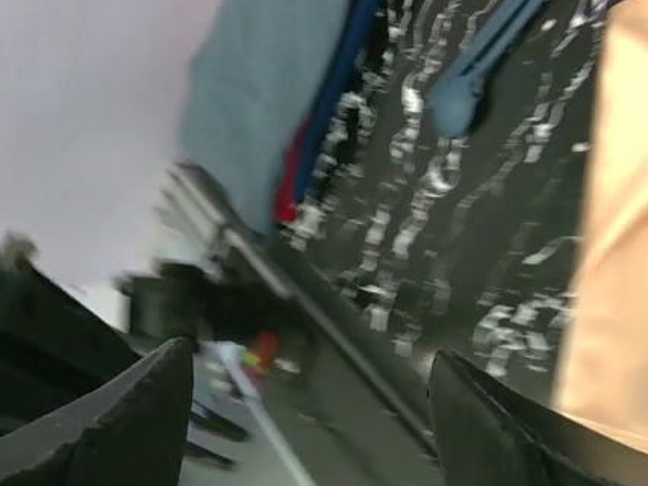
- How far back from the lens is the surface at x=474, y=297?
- 42cm
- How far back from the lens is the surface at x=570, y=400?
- 34cm
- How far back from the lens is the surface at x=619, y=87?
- 34cm
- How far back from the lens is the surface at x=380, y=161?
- 51cm
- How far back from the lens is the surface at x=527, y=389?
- 38cm
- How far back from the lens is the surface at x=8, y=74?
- 67cm
